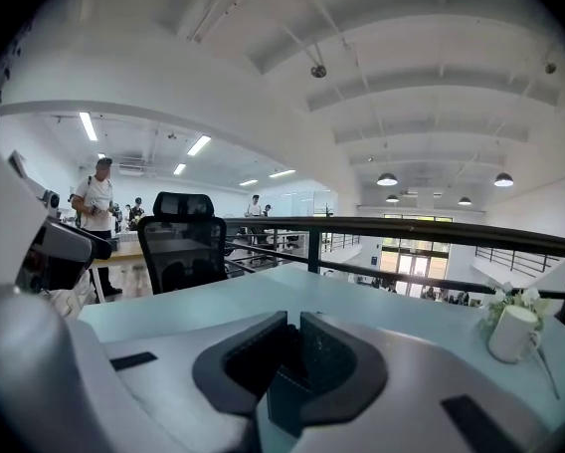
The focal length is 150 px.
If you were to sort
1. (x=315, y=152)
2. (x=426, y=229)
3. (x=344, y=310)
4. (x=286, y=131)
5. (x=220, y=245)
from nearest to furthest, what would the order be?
(x=344, y=310) → (x=426, y=229) → (x=220, y=245) → (x=286, y=131) → (x=315, y=152)

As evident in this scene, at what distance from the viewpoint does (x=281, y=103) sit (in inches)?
101.45

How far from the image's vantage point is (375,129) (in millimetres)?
3362

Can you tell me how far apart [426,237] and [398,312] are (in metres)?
0.313

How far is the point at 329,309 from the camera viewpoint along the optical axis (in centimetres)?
37.4

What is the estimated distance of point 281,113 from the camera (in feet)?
8.583

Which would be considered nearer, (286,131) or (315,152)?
(286,131)

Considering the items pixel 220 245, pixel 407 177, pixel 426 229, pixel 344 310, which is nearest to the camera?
pixel 344 310

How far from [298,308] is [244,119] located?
260.9 centimetres

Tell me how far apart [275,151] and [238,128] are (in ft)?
2.613

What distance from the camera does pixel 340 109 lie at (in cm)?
300.0

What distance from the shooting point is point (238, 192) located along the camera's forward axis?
18.852 ft

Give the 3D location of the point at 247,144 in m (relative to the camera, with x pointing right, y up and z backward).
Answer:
(-0.571, 1.304, -2.240)

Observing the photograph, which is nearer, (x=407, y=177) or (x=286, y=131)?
(x=286, y=131)

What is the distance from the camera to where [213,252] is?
2.975ft

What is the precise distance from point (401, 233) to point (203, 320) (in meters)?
0.704

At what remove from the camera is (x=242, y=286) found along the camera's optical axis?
508 millimetres

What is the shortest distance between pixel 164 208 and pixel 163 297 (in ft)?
1.951

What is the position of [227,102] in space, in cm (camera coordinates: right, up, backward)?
(-82.3, 181.9, -181.3)

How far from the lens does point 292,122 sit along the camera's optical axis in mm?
2895

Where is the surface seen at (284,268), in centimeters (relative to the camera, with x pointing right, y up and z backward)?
(1.2, -21.6, -75.5)

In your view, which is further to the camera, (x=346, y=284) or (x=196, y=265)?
(x=196, y=265)

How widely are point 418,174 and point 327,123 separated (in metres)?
3.811
